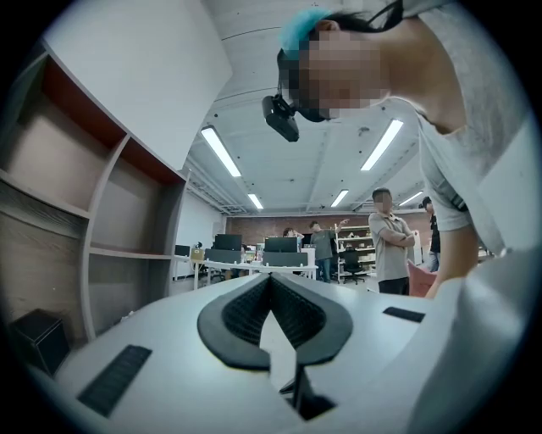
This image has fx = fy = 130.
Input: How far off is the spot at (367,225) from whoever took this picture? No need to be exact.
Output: The spot at (367,225) sits about 4.2 meters away.
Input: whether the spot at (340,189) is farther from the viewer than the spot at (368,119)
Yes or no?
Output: Yes
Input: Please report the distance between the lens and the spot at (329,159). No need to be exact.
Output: 2.5 meters from the camera.
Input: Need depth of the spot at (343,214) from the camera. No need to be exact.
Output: I'd estimate 4.6 meters.
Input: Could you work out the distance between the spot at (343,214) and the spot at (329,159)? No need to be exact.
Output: The distance is about 3.0 meters.
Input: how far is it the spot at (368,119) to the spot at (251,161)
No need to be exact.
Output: Best guess: 2.3 meters.
